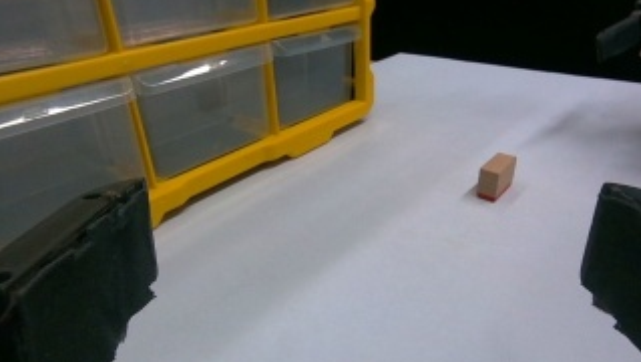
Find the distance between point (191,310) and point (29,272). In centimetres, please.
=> 18.7
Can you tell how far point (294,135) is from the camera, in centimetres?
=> 39.2
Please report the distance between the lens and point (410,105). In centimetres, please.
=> 51.8
